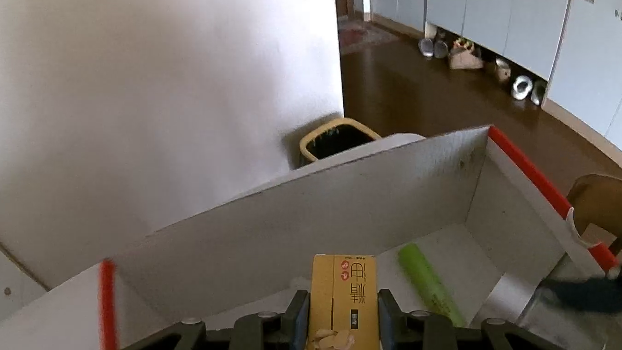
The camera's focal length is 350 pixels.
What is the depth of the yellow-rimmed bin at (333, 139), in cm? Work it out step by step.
True size ≈ 23.8 cm
Edge pixels: (300, 149), (366, 125)
Apparent size = √((366 − 300)² + (149 − 125)²) = 70 px
Depth = focal length × true size ÷ apparent size = 350 × 23.8 ÷ 70 = 119.0 cm
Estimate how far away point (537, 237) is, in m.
0.214
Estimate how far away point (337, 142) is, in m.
1.205
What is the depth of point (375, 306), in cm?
14.2
